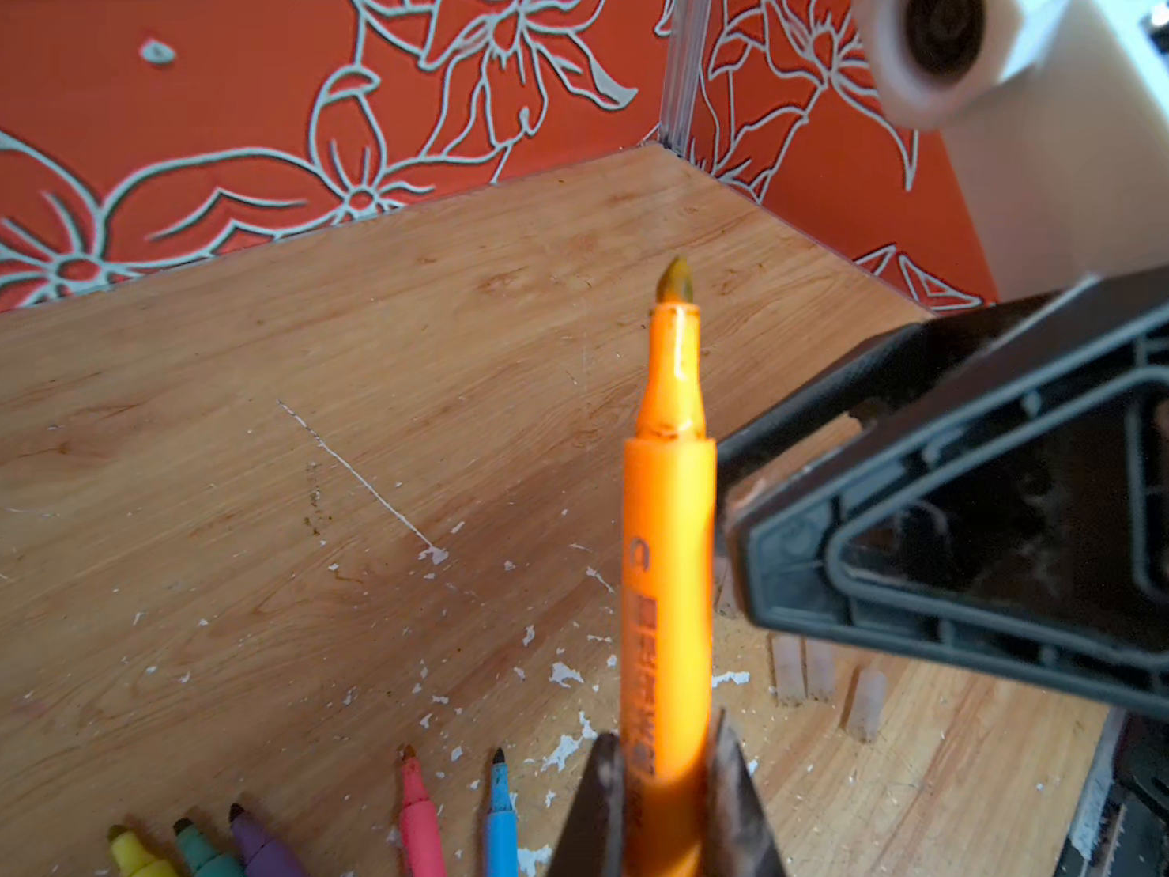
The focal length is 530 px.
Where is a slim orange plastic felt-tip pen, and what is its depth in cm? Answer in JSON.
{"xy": [671, 452], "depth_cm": 7.8}
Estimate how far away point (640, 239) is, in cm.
59.2
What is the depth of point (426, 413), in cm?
39.7
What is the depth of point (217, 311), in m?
0.430
